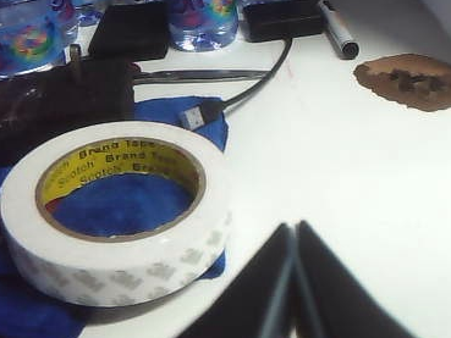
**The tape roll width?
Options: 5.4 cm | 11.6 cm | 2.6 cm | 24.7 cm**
11.6 cm

